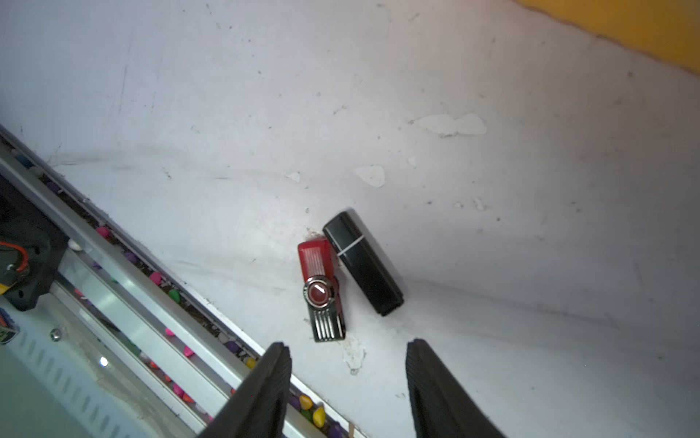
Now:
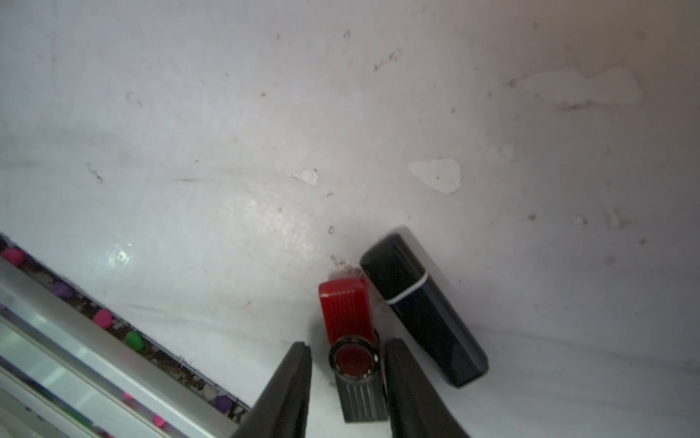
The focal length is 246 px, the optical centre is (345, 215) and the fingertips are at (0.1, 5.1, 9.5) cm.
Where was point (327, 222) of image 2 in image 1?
[305, 205]
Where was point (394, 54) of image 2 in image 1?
[344, 106]
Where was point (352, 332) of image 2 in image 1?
[317, 275]
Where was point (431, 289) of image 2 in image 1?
[365, 246]
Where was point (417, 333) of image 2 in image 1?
[356, 276]
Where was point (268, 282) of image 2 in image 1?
[267, 245]
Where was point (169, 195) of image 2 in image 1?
[210, 187]
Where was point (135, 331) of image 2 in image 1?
[175, 289]
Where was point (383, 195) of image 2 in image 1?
[338, 188]
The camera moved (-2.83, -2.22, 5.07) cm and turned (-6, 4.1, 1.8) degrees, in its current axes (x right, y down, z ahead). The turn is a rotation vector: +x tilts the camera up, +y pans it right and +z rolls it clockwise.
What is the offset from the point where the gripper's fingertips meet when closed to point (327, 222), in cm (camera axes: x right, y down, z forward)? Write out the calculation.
Match in image 1: (305, 205)
Lens distortion: small
Without the rotation = (305, 205) rotated by (6, -4.1, -1.8) degrees = (285, 180)
Shift in x = 285 - 327 = -42 px
Pixels from centre = 285 - 345 = -60 px
Depth = (focal length * move right - pixels from centre * move ahead) / shift = (246 * (-2.83) - (-60) * 5.07) / (-42) = (-696.18 - (-304.2)) / (-42) = -391.98 / (-42) = 9.3 cm
Right of the camera = (x - centre x) * depth / focal length = (327 - 345) * 9.3 / 246 = -0.7 cm
Down from the camera = (y - centre y) * depth / focal length = (222 - 215) * 9.3 / 246 = 0.3 cm
Offset = (right, down, depth) - fingertips = (-0.7, 0.3, 9.3) - (0.1, 5.1, 9.5) = (-0.8, -4.8, -0.2) cm
Would the fingertips close on that exact spot? no
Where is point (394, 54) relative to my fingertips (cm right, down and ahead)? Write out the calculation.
Match in image 1: (344, 106)
Lens distortion: small
Without the rotation = (344, 106) rotated by (6, -4.1, -1.8) degrees = (322, 73)
Shift in x = 322 - 394 = -72 px
Pixels from centre = 322 - 345 = -23 px
Depth = (focal length * move right - pixels from centre * move ahead) / shift = (246 * (-2.83) - (-23) * 5.07) / (-72) = (-696.18 - (-116.61)) / (-72) = -579.57 / (-72) = 8.0 cm
Right of the camera ≈ 1.6 cm
Down from the camera ≈ -4.9 cm
Offset = (right, down, depth) - fingertips = (1.6, -4.9, 8.0) - (0.1, 5.1, 9.5) = (1.5, -10.0, -1.5) cm
Would the fingertips close on that exact spot? no
